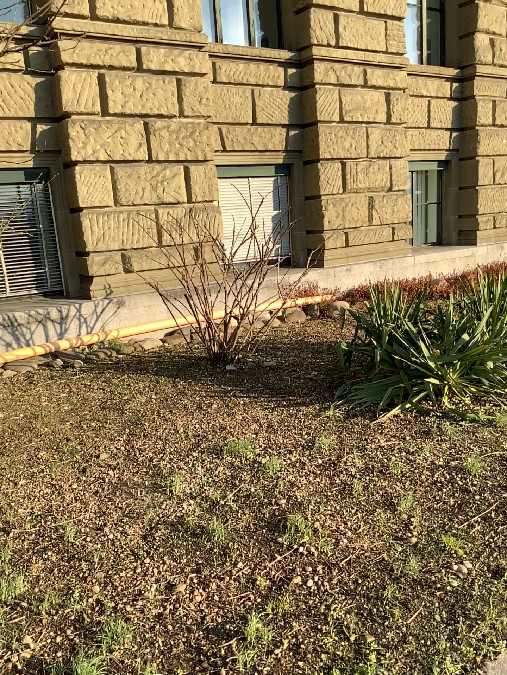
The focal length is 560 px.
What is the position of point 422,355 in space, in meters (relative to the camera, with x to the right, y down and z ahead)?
(1.27, 0.19, 4.18)

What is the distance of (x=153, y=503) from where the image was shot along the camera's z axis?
9.39 ft

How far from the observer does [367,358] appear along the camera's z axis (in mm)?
4496

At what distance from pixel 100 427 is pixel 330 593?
2159 millimetres

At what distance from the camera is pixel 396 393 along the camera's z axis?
13.4ft

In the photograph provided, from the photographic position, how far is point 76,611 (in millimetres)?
2104

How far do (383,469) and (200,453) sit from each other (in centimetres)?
108

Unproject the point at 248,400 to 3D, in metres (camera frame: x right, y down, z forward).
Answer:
(-0.03, 0.54, 4.23)

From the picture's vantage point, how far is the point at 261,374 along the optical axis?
482 centimetres

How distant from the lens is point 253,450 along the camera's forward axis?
340cm

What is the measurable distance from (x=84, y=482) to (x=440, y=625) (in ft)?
6.37

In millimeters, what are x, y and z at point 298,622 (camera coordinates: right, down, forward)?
(166, 1054, 2018)

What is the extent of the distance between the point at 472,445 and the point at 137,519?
1955 millimetres

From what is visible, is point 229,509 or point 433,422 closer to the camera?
point 229,509

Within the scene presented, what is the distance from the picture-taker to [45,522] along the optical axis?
270 cm

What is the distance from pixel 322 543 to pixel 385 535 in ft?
0.96

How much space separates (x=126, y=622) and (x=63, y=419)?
2114mm

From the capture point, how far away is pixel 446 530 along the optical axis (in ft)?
8.38

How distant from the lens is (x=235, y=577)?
2287 millimetres
